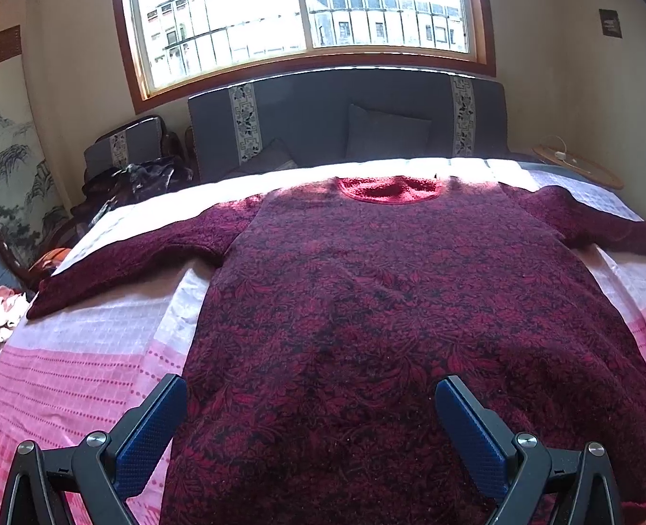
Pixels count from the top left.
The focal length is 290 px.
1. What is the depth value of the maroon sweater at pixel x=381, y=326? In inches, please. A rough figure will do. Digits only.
8
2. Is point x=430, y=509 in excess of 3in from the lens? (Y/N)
Y
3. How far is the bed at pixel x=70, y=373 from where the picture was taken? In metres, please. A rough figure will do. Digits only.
0.21
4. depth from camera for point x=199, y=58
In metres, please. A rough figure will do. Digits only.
1.34
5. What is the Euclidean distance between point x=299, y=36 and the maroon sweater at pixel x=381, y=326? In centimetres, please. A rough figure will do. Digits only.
173
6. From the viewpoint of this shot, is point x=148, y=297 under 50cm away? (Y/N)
Y
